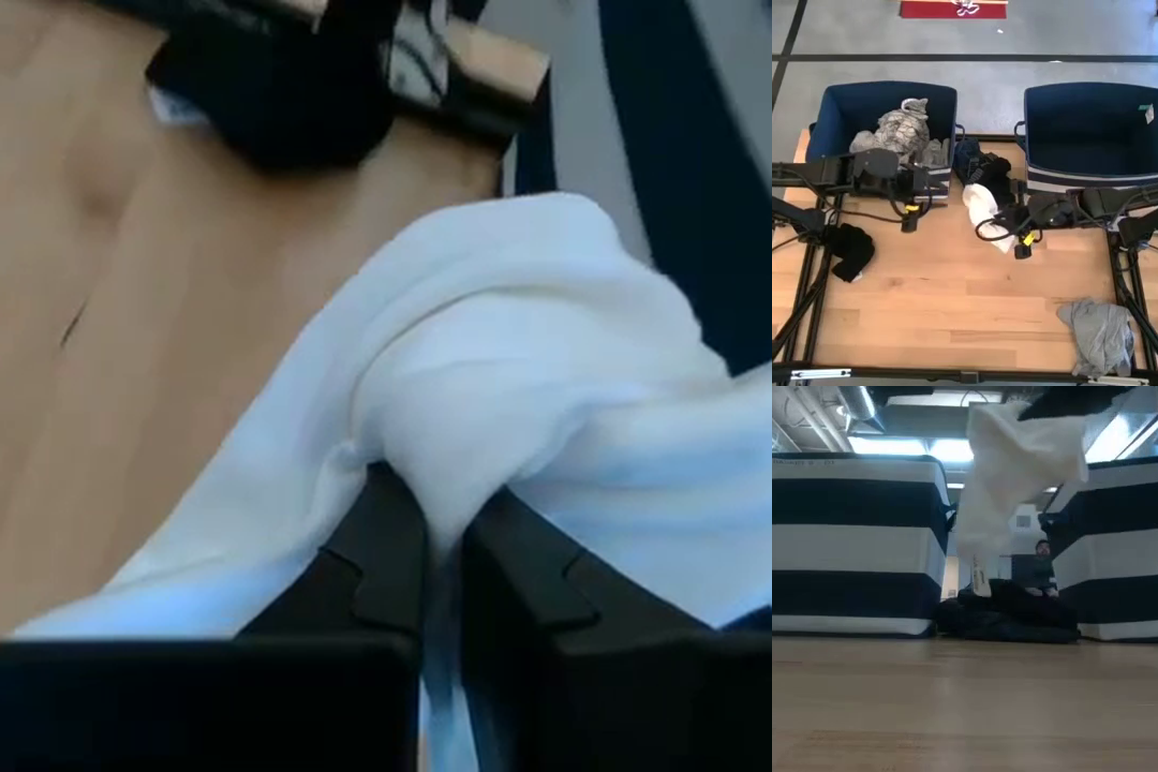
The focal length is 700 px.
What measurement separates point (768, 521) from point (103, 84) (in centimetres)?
49.7

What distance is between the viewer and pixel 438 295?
0.391ft

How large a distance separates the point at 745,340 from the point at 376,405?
0.186 m

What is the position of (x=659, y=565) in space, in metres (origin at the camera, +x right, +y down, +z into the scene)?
(0.043, 0.028, 0.112)

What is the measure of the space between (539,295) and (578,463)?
1.21 inches

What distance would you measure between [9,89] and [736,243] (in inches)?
17.11

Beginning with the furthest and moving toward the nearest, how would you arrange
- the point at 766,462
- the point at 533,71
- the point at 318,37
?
the point at 533,71 → the point at 318,37 → the point at 766,462

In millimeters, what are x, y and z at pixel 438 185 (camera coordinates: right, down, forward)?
(41, -158, 549)

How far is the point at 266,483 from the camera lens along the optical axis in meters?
0.123

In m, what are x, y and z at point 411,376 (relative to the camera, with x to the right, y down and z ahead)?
(0.004, -0.001, 0.108)

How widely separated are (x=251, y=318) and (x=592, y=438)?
32.4cm

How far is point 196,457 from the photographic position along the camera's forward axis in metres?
0.346

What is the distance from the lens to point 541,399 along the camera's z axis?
10.4 cm

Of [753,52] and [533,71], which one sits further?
[533,71]

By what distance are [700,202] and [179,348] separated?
0.263 meters

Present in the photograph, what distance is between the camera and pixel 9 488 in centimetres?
30.4

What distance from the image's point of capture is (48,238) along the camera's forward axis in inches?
15.13

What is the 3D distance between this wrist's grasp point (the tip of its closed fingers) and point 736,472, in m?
0.051

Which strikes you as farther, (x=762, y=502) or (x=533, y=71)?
(x=533, y=71)

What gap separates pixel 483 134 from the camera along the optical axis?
1.937ft

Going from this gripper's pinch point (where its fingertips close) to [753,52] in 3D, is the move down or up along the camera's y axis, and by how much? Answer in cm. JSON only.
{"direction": "up", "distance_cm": 14.3}

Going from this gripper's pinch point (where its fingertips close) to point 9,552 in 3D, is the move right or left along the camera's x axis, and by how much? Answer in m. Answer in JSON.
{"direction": "left", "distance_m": 0.168}

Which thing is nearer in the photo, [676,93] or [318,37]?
[676,93]

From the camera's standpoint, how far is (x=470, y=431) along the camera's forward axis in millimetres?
97

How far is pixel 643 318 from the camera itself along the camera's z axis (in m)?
0.123

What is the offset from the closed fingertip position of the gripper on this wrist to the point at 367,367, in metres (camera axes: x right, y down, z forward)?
(-0.009, -0.022, 0.007)

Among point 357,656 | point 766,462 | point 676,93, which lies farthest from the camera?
point 676,93
